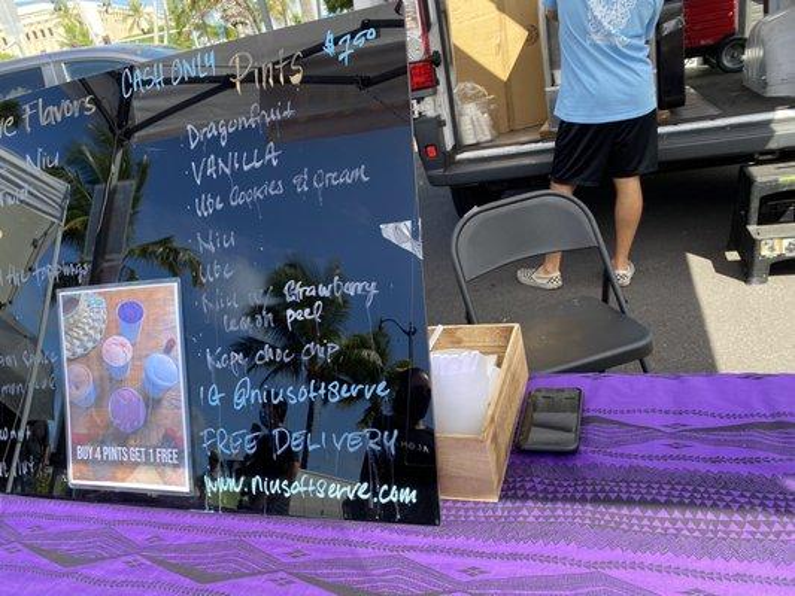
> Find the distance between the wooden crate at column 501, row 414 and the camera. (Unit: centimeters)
The wooden crate at column 501, row 414 sits about 178.2 centimeters away.
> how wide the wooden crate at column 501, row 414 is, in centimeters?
Approximately 12.7 centimeters.
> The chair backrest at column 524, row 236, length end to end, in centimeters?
I make the chair backrest at column 524, row 236 about 37.5 centimeters.
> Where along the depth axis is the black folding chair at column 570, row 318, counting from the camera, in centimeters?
About 269.8 centimeters.
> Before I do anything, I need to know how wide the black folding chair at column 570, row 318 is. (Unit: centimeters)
Something like 39.3 centimeters.
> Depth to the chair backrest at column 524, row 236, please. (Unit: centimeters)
Roughly 276.5 centimeters.
